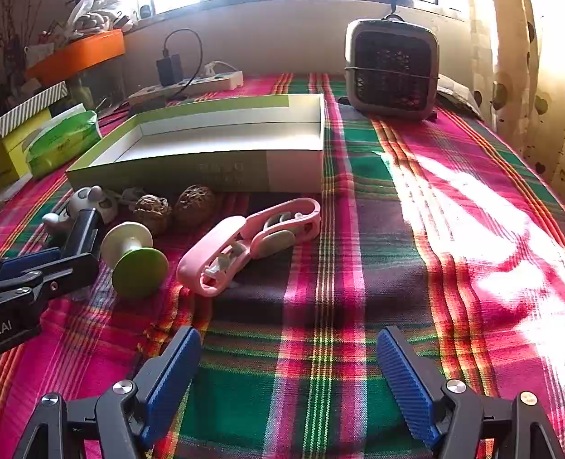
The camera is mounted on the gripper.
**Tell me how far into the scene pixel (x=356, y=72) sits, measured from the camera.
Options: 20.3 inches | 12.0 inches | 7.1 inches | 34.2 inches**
12.0 inches

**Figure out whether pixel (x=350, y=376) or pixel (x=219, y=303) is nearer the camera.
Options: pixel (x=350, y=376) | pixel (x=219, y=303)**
pixel (x=350, y=376)

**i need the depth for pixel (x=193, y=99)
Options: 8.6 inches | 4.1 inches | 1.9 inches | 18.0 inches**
18.0 inches

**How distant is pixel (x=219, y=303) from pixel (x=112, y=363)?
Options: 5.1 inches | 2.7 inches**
2.7 inches

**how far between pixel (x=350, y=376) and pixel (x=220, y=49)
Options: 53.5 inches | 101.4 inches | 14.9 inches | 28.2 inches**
28.2 inches

